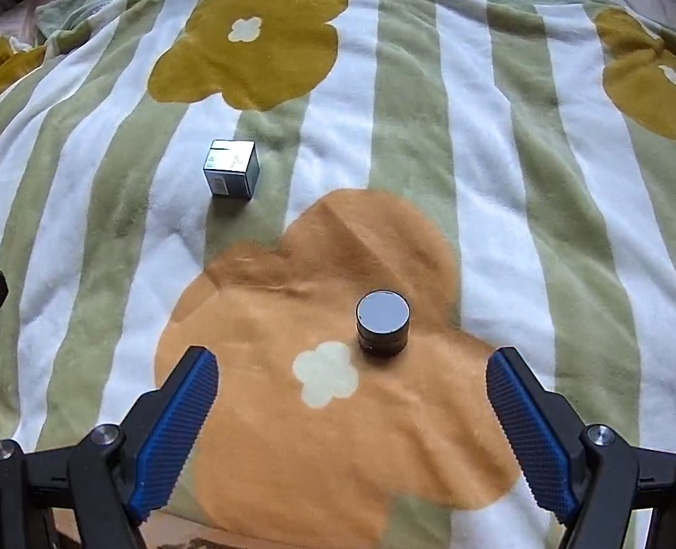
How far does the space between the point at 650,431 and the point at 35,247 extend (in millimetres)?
563

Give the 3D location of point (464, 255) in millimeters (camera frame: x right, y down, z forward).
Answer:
(94, -14, 283)

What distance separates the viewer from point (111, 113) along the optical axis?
0.374 meters

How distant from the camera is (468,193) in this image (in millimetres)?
310

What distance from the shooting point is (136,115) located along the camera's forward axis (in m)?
0.370

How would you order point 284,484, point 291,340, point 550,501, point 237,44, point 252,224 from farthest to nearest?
point 237,44
point 252,224
point 291,340
point 284,484
point 550,501

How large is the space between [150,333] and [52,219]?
17.5cm

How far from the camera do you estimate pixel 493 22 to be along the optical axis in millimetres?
394

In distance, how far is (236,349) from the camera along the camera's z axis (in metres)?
0.283

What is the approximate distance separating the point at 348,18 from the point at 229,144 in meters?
0.236

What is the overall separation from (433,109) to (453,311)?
0.194 m

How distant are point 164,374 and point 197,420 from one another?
0.677 feet

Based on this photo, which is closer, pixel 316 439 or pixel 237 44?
pixel 316 439

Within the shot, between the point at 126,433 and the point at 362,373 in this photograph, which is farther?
the point at 362,373

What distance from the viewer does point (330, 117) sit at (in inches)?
13.63

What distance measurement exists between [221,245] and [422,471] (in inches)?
9.10

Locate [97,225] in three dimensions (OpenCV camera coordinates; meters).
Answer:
(-0.235, -0.044, 0.333)

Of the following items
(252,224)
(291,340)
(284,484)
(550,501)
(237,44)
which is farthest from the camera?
(237,44)

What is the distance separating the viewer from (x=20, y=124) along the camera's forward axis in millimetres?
349

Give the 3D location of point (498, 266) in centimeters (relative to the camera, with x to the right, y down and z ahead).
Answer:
(12.0, -0.5, 27.7)

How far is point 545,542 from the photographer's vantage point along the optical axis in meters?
0.184

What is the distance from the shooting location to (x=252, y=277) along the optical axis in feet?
1.024

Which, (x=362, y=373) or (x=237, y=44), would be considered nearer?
(x=362, y=373)
